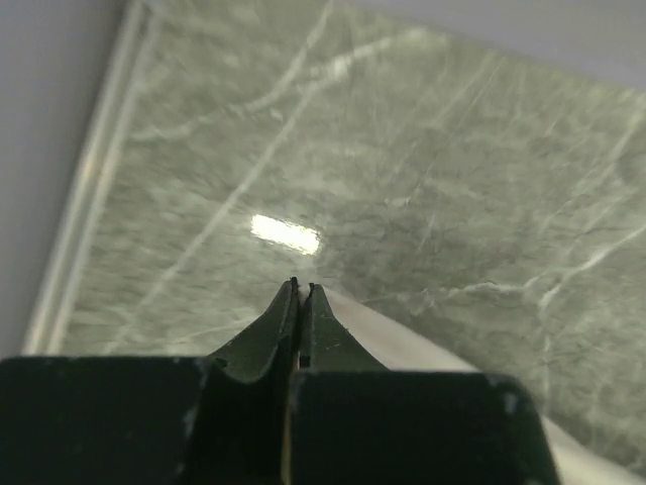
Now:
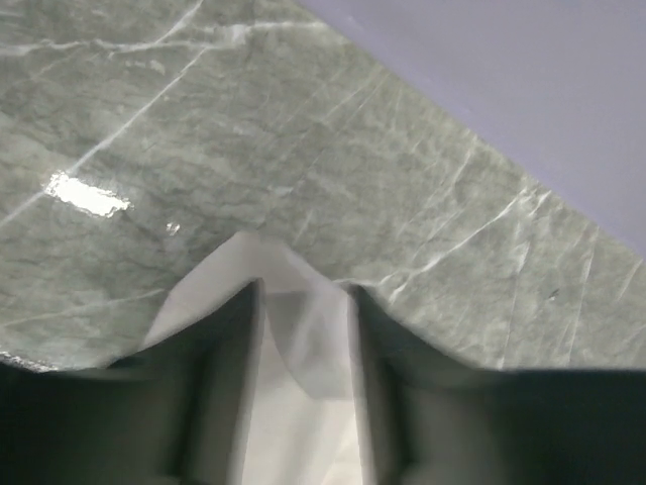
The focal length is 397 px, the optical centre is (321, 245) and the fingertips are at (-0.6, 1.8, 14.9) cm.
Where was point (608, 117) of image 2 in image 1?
out of view
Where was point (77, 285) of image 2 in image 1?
[234, 303]
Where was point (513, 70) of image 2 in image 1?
out of view
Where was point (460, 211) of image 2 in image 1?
[630, 192]
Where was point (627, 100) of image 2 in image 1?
out of view
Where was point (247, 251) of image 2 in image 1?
[371, 264]
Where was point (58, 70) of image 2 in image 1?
[207, 137]
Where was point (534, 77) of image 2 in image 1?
out of view
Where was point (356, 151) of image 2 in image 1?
[476, 147]
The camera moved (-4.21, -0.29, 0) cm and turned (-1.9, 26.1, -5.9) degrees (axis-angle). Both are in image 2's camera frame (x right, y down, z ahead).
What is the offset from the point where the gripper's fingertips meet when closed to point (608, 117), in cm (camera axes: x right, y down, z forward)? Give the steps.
Same point in image 1: out of view, so can't triangulate
Estimated depth ≈ 26.6 cm
Right of the camera ≈ 19.5 cm
Down from the camera ≈ -8.7 cm
Offset = (right, down, depth) - fingertips = (19.5, -8.7, 26.6) - (-0.6, 1.8, 14.9) = (20.1, -10.5, 11.7) cm
Would closing now pinch that exact spot? no
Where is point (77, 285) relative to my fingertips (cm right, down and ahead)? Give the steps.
Same point in image 1: (234, 303)
Lens distortion: small
Without the rotation = (234, 303) rotated by (1.9, -26.1, 5.9) degrees = (0, 280)
Parallax in x = 0 - 77 = -77 px
Pixels from centre = 0 - 321 = -321 px
Depth = (focal length · move right - pixels from centre · move ahead) / parallax = (397 · (-4.21) - (-321) · 0) / (-77) = (-1671.37 - 0) / (-77) = -1671.37 / (-77) = 21.7 cm
Right of the camera ≈ -13.5 cm
Down from the camera ≈ 2.2 cm
Offset = (right, down, depth) - fingertips = (-13.5, 2.2, 21.7) - (-0.6, 1.8, 14.9) = (-12.9, 0.4, 6.8) cm
Would closing now pinch that exact spot? no
